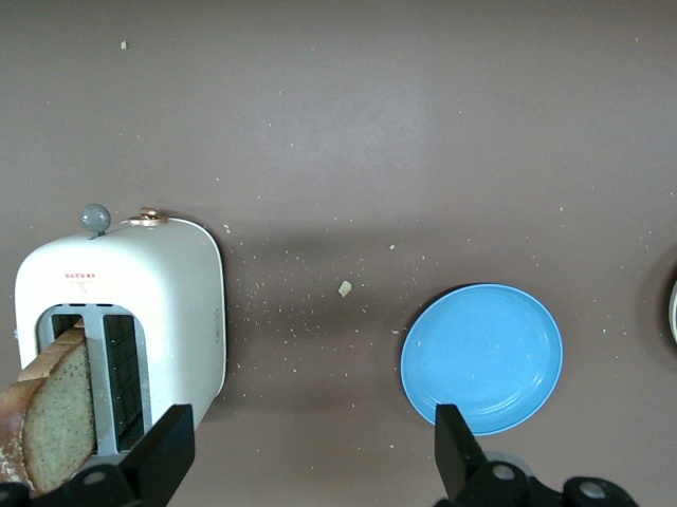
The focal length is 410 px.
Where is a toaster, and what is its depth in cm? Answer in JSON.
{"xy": [140, 280], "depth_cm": 32.4}
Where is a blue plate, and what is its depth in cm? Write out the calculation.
Location: (482, 349)
Opposite edges: (407, 337), (558, 378)
Size in the image = sqrt((558 - 407)^2 + (378 - 337)^2) = 156 px
True size: about 19.4 cm
Depth = focal length * true size / size in the image = 410 * 19.4 / 156 = 51.0 cm
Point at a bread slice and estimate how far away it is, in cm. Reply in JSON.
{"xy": [48, 437], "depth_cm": 29.8}
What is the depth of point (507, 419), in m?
0.516
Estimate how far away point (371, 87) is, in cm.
45.1
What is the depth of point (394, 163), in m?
0.468
